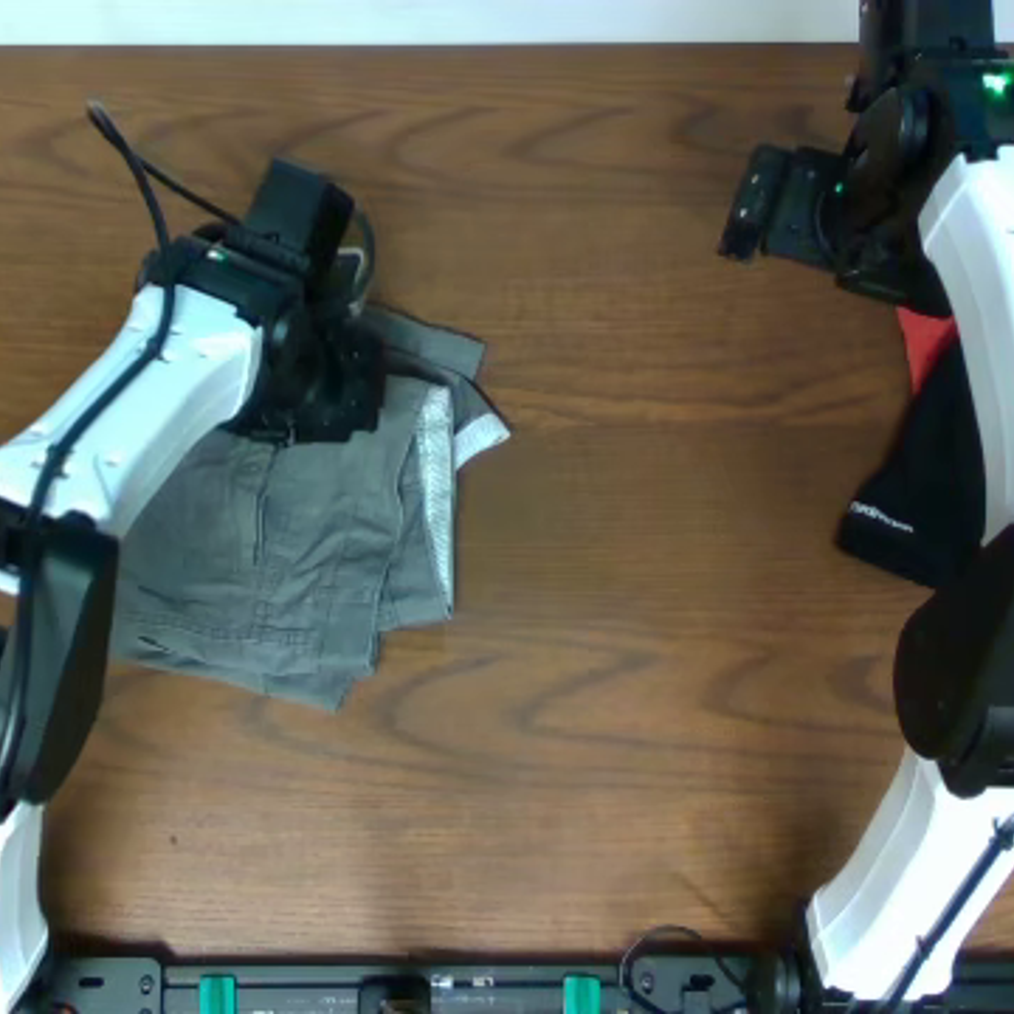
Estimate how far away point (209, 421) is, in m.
0.63
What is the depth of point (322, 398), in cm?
79.4
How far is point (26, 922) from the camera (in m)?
0.67
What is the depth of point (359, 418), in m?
0.80
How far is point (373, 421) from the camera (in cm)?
79.8
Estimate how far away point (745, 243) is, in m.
0.77
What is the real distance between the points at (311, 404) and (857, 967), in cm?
42.8
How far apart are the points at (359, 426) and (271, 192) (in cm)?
16.1
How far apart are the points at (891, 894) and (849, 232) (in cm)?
34.3
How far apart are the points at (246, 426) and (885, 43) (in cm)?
42.1
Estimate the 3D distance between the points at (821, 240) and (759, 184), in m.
0.06
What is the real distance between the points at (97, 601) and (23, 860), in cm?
20.3
